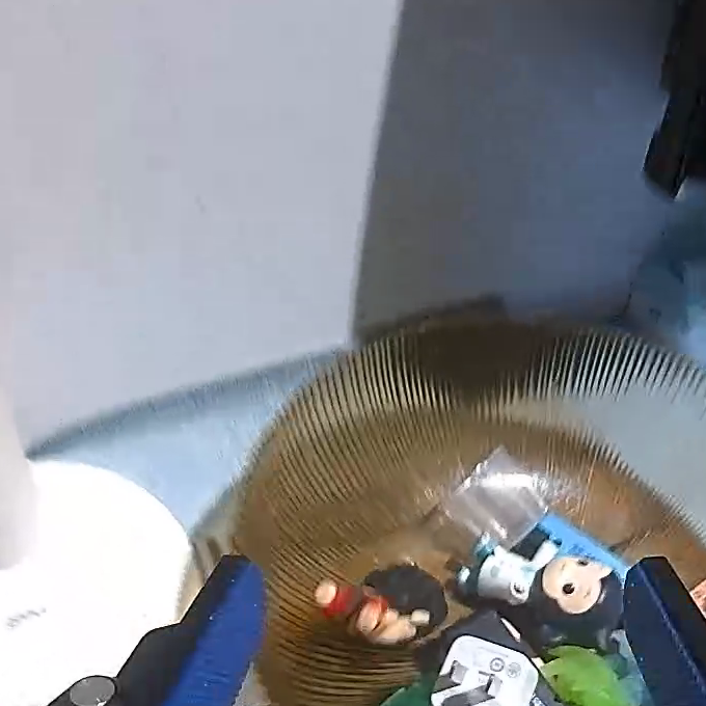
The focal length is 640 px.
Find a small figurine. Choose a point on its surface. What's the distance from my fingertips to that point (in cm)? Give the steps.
Where the fingertips would meet: at (436, 566), depth ~ 13.1 cm
Small figurine: at (396, 603), depth ~ 22.6 cm
Ahead = object depth - fingertip depth = 22.6 - 13.1 = 9.5 cm
Right of the fingertips ~ -1.5 cm
Down from the fingertips ~ 4.0 cm
Straight-line distance = sqrt(ahead**2 + right**2 + down**2) = sqrt(9.5**2 + (-1.5)**2 + 4.0**2) = 10.4 cm
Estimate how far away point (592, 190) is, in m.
0.39
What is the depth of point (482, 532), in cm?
27.7
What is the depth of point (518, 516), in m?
0.28
